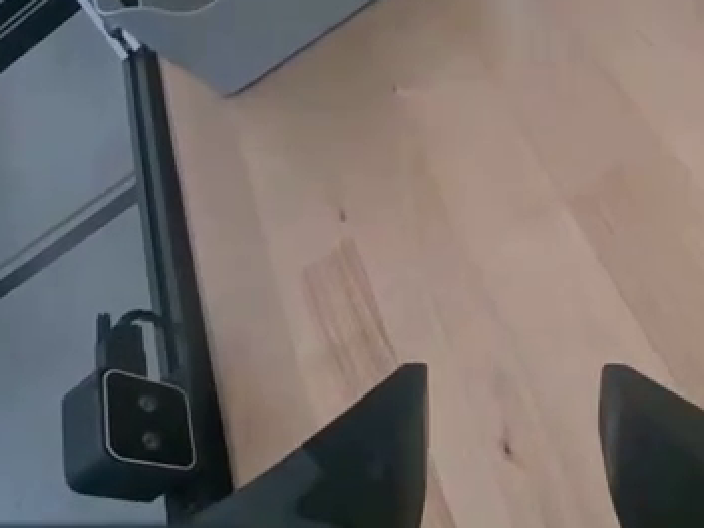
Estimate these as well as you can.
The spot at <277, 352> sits 12.5 in from the camera.
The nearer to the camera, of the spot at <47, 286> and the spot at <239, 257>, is the spot at <239, 257>.
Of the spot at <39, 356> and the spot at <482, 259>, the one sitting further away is the spot at <39, 356>.
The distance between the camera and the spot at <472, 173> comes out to 11.7 in.
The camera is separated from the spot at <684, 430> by 2.9 in.
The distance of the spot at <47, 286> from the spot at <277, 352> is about 73.5 in.
